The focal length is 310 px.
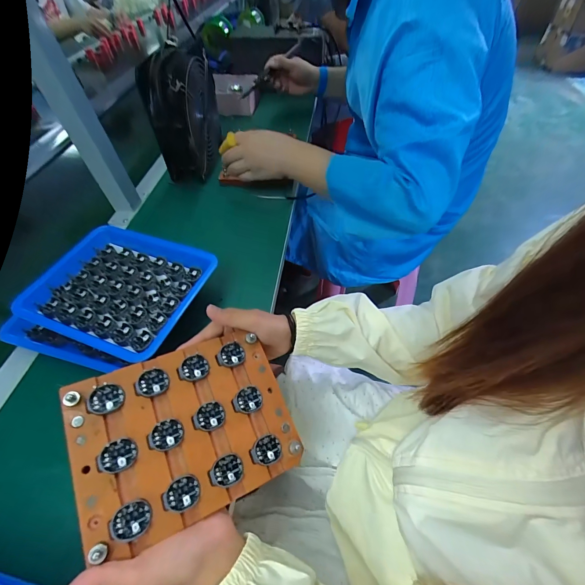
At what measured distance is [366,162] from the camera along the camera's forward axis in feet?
1.539

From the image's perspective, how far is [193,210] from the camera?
0.632 m

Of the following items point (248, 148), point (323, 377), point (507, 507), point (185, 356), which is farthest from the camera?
point (248, 148)

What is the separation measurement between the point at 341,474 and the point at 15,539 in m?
0.331

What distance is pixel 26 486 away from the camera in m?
0.313

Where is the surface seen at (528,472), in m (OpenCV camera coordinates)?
(0.144, 0.110, 0.186)

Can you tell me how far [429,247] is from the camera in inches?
29.35

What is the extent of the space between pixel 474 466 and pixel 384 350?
0.176m

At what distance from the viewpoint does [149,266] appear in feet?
1.436

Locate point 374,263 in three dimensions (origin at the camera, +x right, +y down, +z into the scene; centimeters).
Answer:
(20.0, -7.1, 74.7)

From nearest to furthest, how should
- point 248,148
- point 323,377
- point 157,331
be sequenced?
point 157,331 → point 323,377 → point 248,148

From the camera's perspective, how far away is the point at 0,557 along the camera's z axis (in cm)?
27.8

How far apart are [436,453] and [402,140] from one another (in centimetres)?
38.2

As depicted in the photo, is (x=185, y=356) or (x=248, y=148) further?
(x=248, y=148)

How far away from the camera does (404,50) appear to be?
1.293 ft

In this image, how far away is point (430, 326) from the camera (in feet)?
1.219

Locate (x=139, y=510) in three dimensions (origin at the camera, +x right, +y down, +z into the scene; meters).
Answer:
(-0.126, 0.179, 0.251)

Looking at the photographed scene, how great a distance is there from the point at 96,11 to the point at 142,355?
6.740ft

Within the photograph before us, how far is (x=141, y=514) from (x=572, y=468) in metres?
0.300

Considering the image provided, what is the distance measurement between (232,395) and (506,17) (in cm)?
61.4

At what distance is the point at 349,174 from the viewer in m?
0.465

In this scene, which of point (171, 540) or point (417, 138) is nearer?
point (171, 540)

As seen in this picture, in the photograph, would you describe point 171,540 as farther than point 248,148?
No
